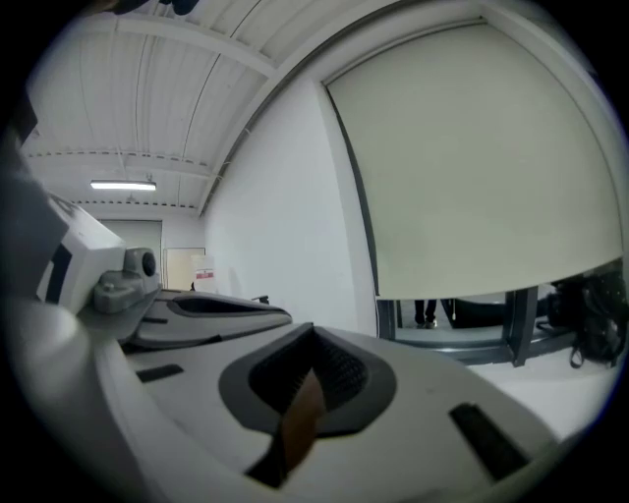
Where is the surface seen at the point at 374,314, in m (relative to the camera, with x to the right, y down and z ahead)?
(0.312, 0.340, 0.698)

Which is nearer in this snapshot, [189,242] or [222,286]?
[222,286]

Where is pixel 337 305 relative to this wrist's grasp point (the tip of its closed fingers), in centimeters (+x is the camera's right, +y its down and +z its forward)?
(10.5, 18.6, 49.8)

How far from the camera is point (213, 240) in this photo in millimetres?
2237

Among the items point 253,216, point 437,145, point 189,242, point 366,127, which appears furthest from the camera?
point 189,242

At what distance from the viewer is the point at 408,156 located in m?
0.58

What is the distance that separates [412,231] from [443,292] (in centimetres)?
30.6

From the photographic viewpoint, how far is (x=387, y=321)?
79.3 cm

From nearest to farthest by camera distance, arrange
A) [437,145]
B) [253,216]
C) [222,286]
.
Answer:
[437,145] < [253,216] < [222,286]

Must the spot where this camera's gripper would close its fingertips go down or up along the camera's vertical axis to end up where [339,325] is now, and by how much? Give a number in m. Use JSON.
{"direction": "down", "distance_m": 0.280}

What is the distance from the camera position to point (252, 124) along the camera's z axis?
4.194 feet

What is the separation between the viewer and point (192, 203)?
2811mm

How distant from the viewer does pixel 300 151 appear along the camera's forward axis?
0.75 m

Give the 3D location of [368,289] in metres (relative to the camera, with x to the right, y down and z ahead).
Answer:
(0.253, 0.190, 0.664)

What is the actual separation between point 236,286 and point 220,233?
0.90 m

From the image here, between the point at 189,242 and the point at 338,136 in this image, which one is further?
the point at 189,242

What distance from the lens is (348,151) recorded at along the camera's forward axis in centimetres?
78.7

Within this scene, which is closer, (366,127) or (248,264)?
(366,127)

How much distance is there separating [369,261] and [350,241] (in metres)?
0.20

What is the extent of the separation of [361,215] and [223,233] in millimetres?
1789

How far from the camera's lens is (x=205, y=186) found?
234.2 centimetres

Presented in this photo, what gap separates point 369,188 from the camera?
0.74 m

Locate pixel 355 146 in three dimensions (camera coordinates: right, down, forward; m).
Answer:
(0.245, -0.621, 0.770)

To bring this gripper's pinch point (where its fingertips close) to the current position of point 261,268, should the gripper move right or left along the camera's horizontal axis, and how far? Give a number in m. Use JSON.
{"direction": "left", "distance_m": 0.382}

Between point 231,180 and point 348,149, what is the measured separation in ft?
4.99

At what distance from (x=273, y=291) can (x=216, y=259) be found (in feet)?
5.74

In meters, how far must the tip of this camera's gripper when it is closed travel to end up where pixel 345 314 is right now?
0.54
